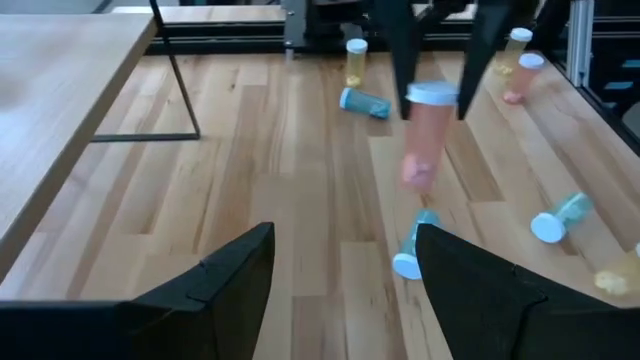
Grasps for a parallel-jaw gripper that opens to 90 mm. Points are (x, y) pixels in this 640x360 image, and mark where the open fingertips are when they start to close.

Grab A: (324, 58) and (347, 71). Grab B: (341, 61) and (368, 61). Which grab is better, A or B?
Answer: B

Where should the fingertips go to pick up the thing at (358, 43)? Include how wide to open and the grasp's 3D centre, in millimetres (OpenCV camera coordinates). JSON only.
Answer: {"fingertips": [[341, 58], [365, 72]], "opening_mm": 46, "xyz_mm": [42, -160, 443]}

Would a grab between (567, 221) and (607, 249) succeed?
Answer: No

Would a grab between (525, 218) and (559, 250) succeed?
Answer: Yes

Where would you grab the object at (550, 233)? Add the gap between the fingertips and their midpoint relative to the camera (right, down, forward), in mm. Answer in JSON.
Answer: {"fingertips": [[542, 204], [581, 236]], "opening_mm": 43, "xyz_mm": [234, 36, 314]}

